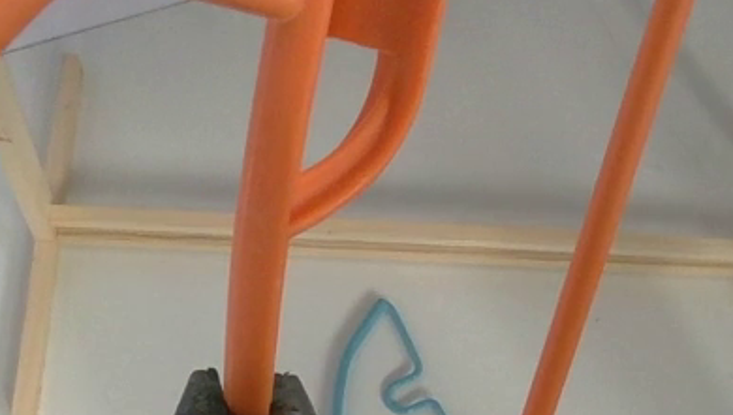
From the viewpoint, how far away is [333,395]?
539 millimetres

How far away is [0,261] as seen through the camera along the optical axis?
1.745 feet

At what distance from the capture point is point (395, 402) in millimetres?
544

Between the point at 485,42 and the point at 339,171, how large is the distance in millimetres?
587

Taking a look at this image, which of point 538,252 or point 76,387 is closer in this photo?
point 76,387

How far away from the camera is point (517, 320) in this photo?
0.588 metres

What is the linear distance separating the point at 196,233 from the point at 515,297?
0.233 meters

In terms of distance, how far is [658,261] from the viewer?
0.607 metres

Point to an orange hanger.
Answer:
(282,121)

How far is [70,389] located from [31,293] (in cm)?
6.9

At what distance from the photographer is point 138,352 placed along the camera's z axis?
52.5cm

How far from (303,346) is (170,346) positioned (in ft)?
0.300

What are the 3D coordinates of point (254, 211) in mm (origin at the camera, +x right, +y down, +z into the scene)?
(-15, 1, 108)

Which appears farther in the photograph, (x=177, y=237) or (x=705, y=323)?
(x=705, y=323)

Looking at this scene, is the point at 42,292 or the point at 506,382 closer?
the point at 42,292

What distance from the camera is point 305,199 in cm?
11.8

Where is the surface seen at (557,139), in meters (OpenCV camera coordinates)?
(0.144, -0.050, 0.658)

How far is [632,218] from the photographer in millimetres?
641
